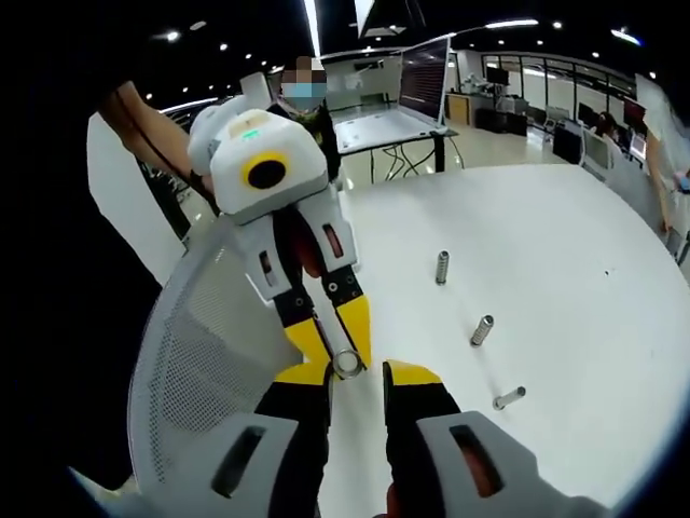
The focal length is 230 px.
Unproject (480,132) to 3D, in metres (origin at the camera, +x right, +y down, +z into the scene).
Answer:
(2.474, -2.584, 3.415)

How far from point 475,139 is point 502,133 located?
46.47 inches

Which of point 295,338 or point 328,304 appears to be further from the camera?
point 328,304

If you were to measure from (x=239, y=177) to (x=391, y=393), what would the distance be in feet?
0.418

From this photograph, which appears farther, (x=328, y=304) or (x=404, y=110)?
(x=404, y=110)

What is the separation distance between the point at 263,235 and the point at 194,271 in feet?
0.506

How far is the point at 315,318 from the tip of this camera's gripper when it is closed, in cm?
4.3

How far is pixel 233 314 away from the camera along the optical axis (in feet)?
0.862

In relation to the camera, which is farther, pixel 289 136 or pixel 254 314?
pixel 254 314

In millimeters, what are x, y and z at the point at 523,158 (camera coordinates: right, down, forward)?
(2519, -1577, 2419)

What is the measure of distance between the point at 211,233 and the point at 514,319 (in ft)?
1.414

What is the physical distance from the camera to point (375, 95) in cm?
410.5

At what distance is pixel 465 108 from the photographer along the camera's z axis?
3.541m

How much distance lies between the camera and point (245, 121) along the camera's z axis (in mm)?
102

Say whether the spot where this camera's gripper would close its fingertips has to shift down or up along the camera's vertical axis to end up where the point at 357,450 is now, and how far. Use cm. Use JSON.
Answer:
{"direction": "down", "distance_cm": 13.8}

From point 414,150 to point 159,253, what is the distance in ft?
10.361

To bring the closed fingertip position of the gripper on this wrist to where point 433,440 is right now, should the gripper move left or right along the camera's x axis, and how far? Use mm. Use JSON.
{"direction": "right", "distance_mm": 18}

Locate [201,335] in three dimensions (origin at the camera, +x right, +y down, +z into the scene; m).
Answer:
(-0.176, 0.082, 0.211)

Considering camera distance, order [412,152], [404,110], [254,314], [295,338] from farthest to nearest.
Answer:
[412,152] → [404,110] → [254,314] → [295,338]

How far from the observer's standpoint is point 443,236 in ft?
1.297

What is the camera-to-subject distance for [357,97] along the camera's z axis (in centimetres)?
439.2

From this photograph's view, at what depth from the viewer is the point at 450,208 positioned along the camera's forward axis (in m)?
0.457

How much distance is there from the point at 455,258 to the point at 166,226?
8.262 ft

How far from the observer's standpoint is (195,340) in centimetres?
20.2

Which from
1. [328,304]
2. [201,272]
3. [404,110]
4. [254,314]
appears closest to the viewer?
[201,272]

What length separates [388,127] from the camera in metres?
0.517

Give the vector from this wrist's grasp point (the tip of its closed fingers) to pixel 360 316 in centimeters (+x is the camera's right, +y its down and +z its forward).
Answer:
(0.0, -2.9, 1.6)
